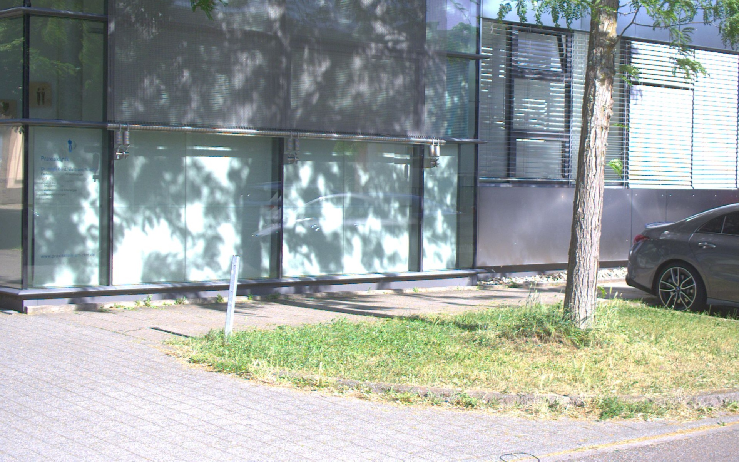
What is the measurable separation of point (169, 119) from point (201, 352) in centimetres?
363

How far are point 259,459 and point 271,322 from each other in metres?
5.17

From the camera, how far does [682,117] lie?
20.6m

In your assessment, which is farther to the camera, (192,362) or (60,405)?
(192,362)

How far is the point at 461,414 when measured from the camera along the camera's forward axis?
9302 millimetres

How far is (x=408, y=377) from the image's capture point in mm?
10098

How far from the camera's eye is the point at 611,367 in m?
10.9

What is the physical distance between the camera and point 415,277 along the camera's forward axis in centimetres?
1614

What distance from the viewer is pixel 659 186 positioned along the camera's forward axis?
66.0 feet

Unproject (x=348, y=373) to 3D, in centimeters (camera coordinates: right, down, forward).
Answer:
(-14, 112, 1010)

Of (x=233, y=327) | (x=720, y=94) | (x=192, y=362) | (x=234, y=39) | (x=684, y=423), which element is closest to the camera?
(x=684, y=423)

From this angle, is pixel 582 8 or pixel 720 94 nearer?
pixel 582 8

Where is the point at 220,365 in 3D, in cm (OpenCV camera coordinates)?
(-115, 109, 1039)

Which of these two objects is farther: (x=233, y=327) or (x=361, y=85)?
(x=361, y=85)

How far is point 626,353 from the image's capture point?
11353 millimetres

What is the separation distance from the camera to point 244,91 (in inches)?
561

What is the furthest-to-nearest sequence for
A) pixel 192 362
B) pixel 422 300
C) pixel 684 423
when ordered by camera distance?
pixel 422 300 → pixel 192 362 → pixel 684 423

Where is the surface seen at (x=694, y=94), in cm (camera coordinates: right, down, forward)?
(512, -204, 2064)

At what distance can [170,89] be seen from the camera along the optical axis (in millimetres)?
13697

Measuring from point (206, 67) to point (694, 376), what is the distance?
20.1 feet

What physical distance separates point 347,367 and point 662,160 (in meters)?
11.2

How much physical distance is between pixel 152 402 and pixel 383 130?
723 centimetres

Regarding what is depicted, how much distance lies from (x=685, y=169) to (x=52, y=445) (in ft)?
47.9
